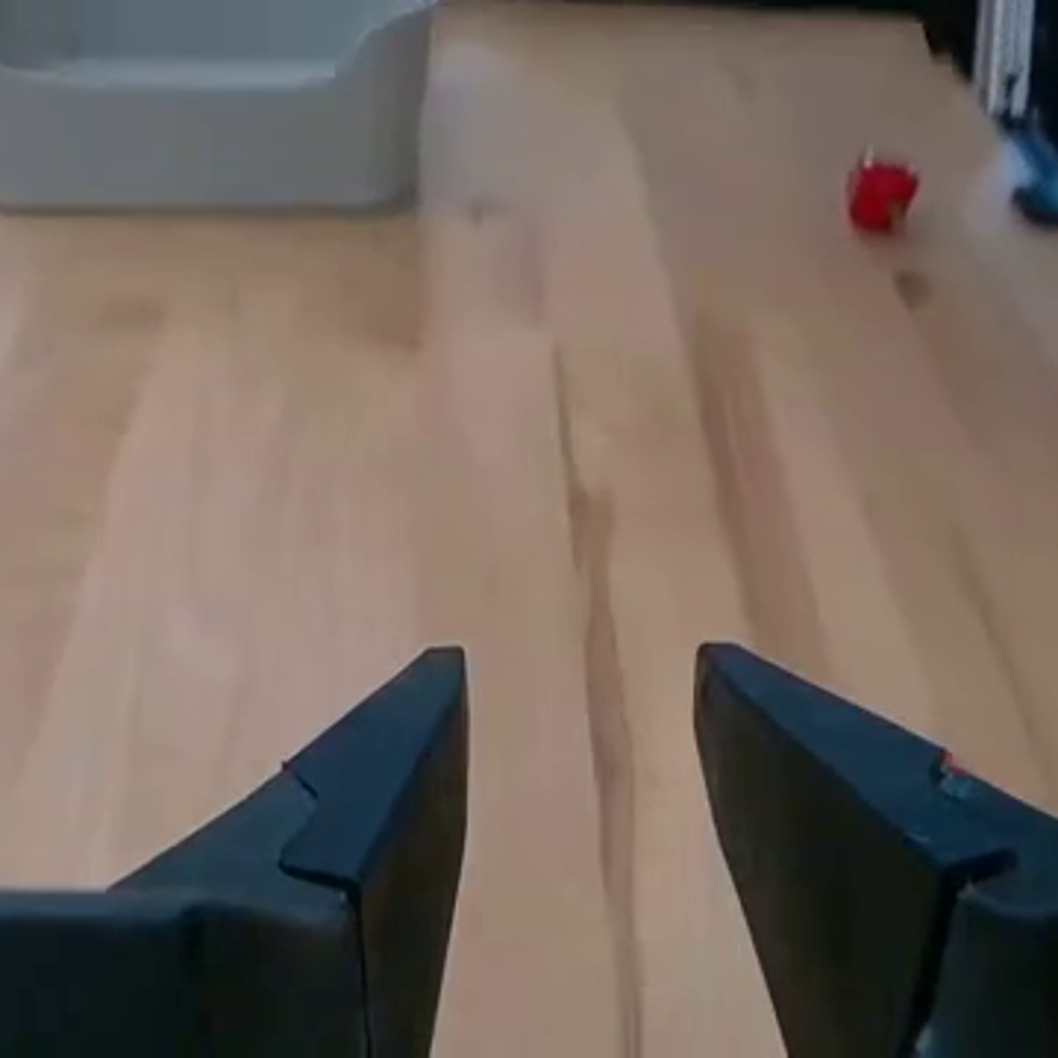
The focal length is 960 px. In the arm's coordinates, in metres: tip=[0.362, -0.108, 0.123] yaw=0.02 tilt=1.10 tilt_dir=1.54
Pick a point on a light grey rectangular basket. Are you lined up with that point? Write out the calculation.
Light grey rectangular basket: at (119, 104)
Spot straight below the gripper: (486, 1025)
Offset right in the picture ~ -0.137 m
Offset up in the picture ~ 0.281 m
Picture right, in the arm's axes = (cos(yaw), sin(yaw)) = (cos(0.02), sin(0.02)) = (1.000, 0.020)
Picture up, in the arm's axes = (-sin(yaw), cos(yaw)) = (-0.020, 1.000)
Move = offset right * picture right + offset up * picture up = -0.137 * (1.000, 0.020) + 0.281 * (-0.020, 1.000) = (-0.143, 0.278) m
Goal = tip + move = (0.362, -0.108) + (-0.143, 0.278) = (0.219, 0.170) m
Distance to move = sqrt((-0.143)**2 + 0.278**2) = 0.313 m
Lined up (within 0.02 m)? 0.313 >= 0.02, so no
